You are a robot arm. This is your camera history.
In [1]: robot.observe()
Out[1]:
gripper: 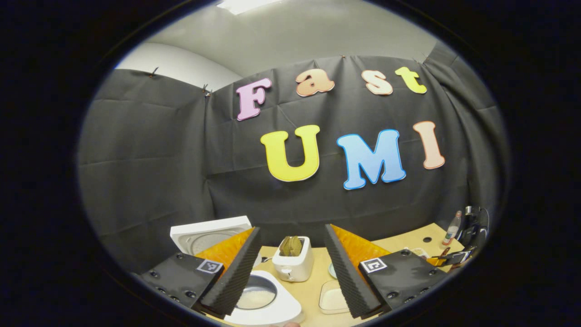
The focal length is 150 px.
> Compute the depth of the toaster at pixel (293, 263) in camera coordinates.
The camera is 43.9 cm from the toaster at pixel (293, 263).
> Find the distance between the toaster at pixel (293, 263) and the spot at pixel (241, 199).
61.3 cm
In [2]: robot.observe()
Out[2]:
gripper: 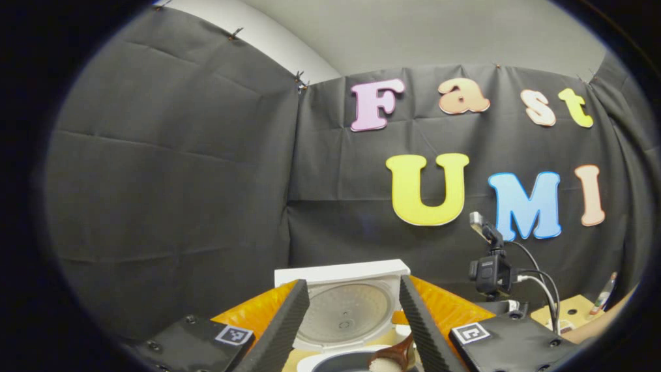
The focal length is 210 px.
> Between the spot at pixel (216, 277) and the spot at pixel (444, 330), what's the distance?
Around 87.3 cm, point to point.
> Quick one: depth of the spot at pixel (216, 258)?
Estimated at 70.4 cm.
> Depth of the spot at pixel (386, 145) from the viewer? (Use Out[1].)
Maybe 64.9 cm.
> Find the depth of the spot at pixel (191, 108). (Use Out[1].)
Around 93.4 cm.
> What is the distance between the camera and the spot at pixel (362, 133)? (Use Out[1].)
The depth is 70.7 cm.
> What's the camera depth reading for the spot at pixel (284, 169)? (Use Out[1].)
It's 84.7 cm away.
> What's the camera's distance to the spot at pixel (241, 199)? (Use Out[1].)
Approximately 91.7 cm.
